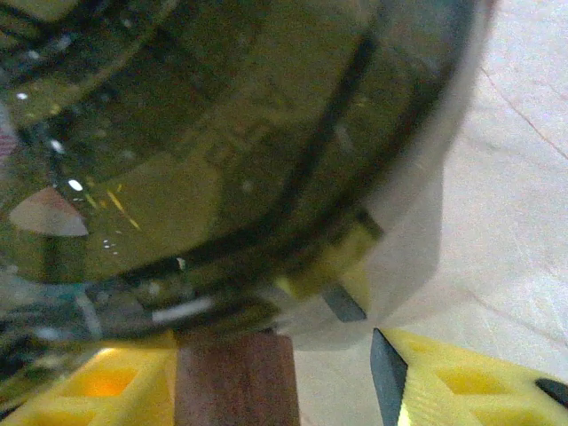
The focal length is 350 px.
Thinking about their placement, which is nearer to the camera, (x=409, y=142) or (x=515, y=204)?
(x=515, y=204)

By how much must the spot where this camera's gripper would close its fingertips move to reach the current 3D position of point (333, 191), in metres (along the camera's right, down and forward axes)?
(0.021, -0.045, 0.052)

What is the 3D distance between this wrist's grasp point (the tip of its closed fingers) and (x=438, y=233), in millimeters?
61

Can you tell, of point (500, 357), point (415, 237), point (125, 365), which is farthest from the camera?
point (415, 237)

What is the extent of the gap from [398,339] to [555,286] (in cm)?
5.2

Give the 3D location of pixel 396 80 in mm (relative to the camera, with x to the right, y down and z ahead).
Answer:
(50, -58, 149)

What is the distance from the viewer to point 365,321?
0.129m

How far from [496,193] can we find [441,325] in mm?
44

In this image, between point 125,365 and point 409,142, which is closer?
point 125,365

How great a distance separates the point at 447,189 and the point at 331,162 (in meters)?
0.049

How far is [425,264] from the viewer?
0.122 m

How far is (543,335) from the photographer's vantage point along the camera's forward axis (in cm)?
9.4

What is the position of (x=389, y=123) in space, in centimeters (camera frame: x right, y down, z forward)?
(4.5, -3.8, 14.5)

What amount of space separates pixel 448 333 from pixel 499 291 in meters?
0.019

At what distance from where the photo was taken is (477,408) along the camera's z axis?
5.6 centimetres

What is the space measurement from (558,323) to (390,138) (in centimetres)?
8.4

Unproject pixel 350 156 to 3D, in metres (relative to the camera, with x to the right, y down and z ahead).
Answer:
(0.029, -0.024, 0.146)

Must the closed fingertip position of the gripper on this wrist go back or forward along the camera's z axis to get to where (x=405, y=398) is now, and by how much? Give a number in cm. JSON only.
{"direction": "back", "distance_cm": 2.3}

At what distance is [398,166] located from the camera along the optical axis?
0.141 metres

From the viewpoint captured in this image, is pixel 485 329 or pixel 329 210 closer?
pixel 485 329

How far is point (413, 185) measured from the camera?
13.8 centimetres

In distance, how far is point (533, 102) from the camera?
112 millimetres

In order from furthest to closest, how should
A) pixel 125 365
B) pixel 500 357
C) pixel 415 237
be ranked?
1. pixel 415 237
2. pixel 500 357
3. pixel 125 365

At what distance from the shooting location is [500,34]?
123 millimetres

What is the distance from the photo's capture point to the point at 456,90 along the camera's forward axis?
0.139m

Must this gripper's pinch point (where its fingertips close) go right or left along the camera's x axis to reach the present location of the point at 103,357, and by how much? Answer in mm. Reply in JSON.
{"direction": "left", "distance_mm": 39}

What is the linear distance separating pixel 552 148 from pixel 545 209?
20 millimetres
